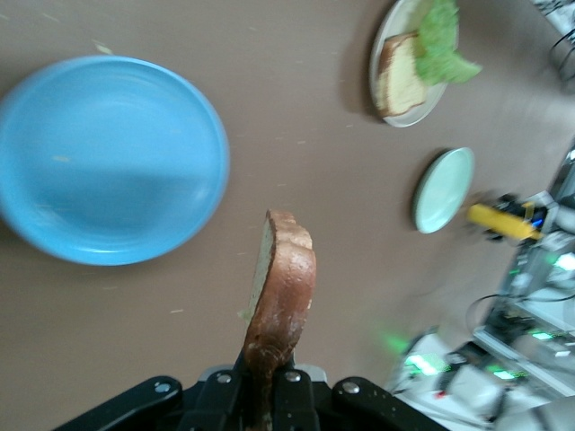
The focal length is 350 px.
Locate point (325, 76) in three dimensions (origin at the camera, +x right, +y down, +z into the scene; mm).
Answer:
(46, -188, 459)

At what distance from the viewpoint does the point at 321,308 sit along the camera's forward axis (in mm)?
691

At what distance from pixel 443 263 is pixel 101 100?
976mm

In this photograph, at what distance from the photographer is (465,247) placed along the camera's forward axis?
109.8cm

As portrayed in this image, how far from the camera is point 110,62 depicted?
28.2 centimetres

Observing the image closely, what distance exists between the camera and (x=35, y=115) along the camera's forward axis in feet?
0.89

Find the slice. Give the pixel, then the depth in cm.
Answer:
(286, 287), 11.9 cm

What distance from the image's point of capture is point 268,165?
1.509 feet

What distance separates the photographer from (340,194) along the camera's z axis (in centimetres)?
58.2

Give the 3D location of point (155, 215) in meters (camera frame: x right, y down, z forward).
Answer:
(-0.145, -0.004, 0.374)

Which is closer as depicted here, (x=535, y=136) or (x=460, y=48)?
(x=460, y=48)

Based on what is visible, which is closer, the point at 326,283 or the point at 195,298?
the point at 195,298

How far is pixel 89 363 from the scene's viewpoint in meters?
0.41

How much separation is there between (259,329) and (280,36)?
368mm

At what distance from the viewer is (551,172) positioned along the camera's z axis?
1404 millimetres

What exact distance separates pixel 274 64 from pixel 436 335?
1.21m

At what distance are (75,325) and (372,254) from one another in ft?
1.77

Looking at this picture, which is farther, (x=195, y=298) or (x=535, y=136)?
(x=535, y=136)
